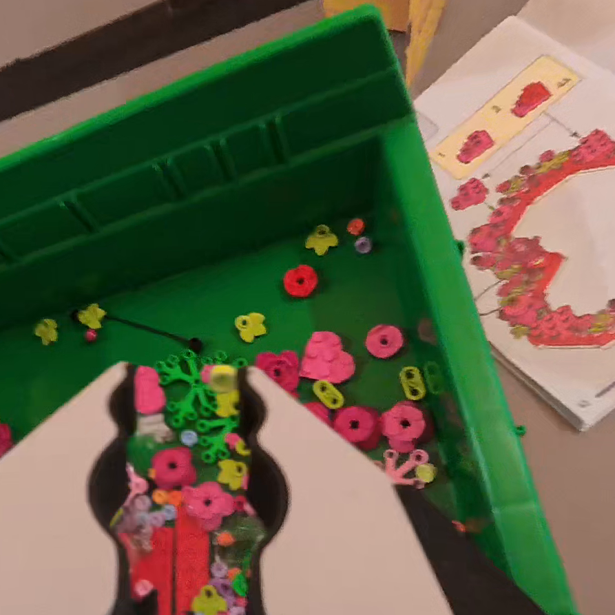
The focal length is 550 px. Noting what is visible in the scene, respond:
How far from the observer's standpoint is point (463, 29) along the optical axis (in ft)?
1.141

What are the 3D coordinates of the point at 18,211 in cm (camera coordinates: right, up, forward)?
(-13.2, 4.4, 24.5)

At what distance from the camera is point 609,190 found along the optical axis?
293mm

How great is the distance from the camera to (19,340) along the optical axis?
307mm

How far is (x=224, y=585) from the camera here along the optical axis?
229mm

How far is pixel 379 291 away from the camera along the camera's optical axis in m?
0.288

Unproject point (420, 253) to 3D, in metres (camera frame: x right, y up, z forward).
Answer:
(0.040, 0.018, 0.239)

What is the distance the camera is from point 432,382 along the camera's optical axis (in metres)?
0.249

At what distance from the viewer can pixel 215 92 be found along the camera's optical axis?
0.229 metres

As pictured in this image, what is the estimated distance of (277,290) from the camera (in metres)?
0.296

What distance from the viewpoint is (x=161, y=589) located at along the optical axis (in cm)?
23.1
